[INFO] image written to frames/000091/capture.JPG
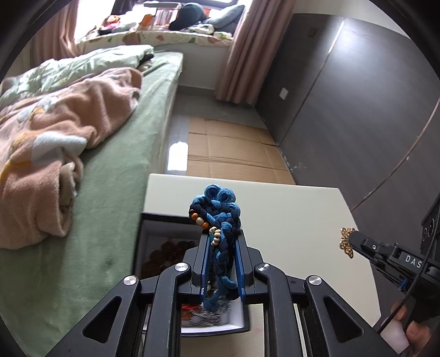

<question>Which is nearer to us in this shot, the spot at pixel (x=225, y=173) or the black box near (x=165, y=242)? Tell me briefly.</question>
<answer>The black box near (x=165, y=242).</answer>
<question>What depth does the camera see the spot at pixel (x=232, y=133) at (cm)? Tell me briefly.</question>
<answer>Depth: 121.2 centimetres.</answer>
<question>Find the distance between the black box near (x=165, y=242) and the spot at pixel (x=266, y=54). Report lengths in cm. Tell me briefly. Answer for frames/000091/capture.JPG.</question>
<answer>160.8 centimetres or so.</answer>
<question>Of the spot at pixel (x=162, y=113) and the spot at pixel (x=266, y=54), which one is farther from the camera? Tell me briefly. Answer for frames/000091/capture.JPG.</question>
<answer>The spot at pixel (x=266, y=54) sits farther back.</answer>
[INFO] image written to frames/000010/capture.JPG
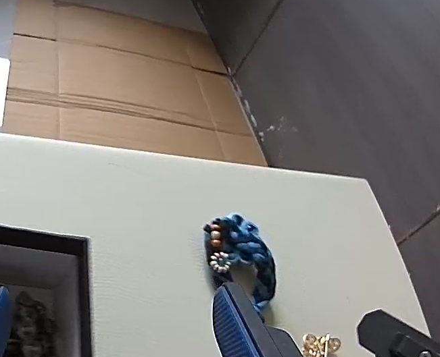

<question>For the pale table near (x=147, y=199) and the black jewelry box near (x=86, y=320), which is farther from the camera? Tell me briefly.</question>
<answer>My answer is the pale table.</answer>
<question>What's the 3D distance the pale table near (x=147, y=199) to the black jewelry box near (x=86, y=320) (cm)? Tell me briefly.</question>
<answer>13.3 centimetres or so.</answer>
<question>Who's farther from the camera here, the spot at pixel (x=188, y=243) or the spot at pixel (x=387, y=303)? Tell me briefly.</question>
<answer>The spot at pixel (x=387, y=303) is further away.</answer>
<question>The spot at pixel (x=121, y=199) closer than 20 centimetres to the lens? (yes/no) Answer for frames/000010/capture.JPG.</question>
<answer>No.</answer>
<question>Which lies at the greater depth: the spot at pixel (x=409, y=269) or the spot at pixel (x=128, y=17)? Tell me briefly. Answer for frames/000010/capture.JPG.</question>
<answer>Probably the spot at pixel (x=128, y=17).</answer>
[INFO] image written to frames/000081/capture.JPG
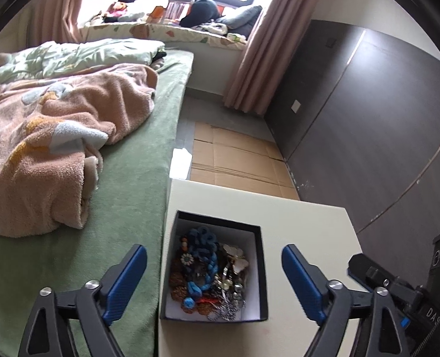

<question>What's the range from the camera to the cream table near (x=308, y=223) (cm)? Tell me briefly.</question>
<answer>Estimated at 33.8 centimetres.</answer>
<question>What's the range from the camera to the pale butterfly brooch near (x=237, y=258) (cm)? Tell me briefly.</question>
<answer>I'd say 21.0 centimetres.</answer>
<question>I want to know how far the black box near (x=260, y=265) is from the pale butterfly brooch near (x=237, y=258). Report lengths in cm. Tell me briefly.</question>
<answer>Roughly 3.2 centimetres.</answer>
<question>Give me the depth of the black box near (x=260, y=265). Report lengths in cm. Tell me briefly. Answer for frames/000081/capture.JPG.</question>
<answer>Around 18.8 centimetres.</answer>
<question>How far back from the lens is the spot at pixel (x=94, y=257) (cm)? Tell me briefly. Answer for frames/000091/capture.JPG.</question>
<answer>It's about 15.5 centimetres away.</answer>
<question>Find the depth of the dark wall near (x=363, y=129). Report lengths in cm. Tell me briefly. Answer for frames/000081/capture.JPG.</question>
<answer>It's about 69.1 centimetres away.</answer>
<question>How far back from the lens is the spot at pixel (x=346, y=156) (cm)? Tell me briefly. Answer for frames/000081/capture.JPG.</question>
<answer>It's roughly 78.4 centimetres from the lens.</answer>
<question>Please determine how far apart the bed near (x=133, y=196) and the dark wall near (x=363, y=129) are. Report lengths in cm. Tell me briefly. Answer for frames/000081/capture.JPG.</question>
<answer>The distance is about 97.7 centimetres.</answer>
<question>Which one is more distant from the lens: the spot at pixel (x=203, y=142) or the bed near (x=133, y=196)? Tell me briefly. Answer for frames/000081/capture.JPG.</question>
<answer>The spot at pixel (x=203, y=142) is farther.</answer>
